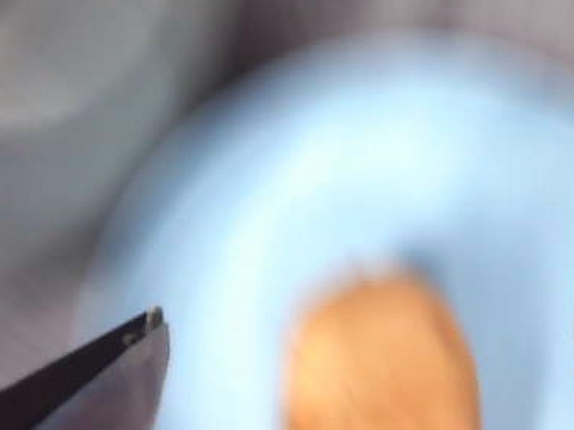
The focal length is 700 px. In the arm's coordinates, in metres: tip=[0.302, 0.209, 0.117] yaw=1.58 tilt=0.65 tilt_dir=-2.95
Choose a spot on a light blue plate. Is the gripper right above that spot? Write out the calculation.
Light blue plate: pixel (459, 159)
Going straight down, the gripper lands at: (395, 338)
Gap right in the image ≈ 0.017 m
Gap up in the image ≈ 0.061 m
Image right, in the arm's axes = (cos(yaw), sin(yaw)) = (cos(1.58), sin(1.58)) = (-0.009, 1.000)
Image up, in the arm's axes = (-sin(yaw), cos(yaw)) = (-1.000, -0.009)
Move = gap right × image right + gap up × image up = 0.017 × (-0.009, 1.000) + 0.061 × (-1.000, -0.009) = (-0.061, 0.016) m
Goal = tip + move = (0.302, 0.209) + (-0.061, 0.016) = (0.241, 0.225) m
Distance to move = √((-0.061)² + 0.016²) = 0.063 m
Lined up (within 0.02 m)? 0.063 ≥ 0.02, so no
